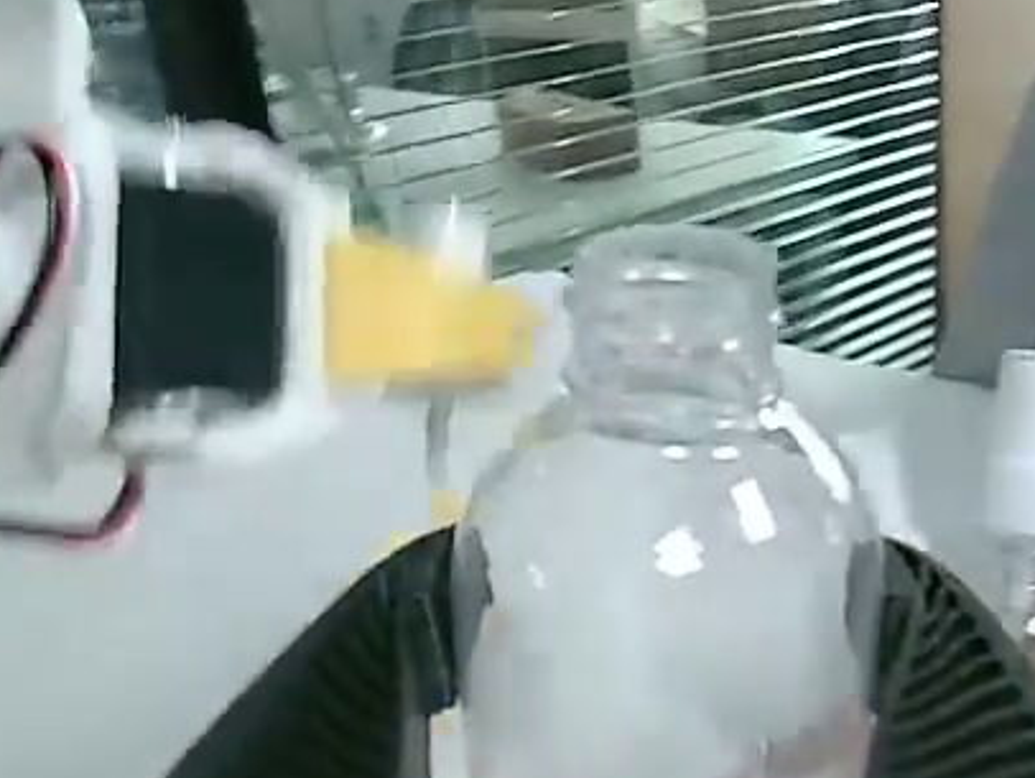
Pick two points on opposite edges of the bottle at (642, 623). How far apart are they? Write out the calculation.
Actual span ~ 4.5 cm
Endpoints: (457, 623), (875, 623)
Span in pixels = 875 - 457 = 418 px
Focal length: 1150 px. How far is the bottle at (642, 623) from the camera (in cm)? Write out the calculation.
Distance from the camera = focal length * actual span / span in pixels = 1150 * 4.5 / 418 = 12.4 cm
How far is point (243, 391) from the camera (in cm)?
20.1
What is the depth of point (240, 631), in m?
0.44
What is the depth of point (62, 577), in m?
0.48
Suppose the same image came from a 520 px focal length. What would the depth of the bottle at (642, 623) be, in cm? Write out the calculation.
Distance from the camera = focal length * actual span / span in pixels = 520 * 4.5 / 418 = 5.6 cm
